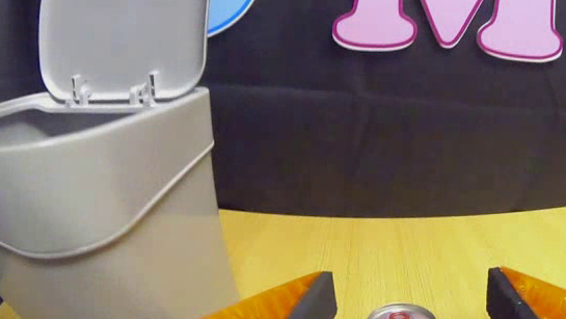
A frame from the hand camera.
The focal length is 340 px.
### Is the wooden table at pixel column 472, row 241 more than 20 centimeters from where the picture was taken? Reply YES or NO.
YES

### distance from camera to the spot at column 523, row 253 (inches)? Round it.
16 inches

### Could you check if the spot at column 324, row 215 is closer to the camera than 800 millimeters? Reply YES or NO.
YES

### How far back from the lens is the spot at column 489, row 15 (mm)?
360 millimeters

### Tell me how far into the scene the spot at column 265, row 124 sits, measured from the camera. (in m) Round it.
0.51 meters

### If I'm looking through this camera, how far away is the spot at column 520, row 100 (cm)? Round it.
41 centimeters

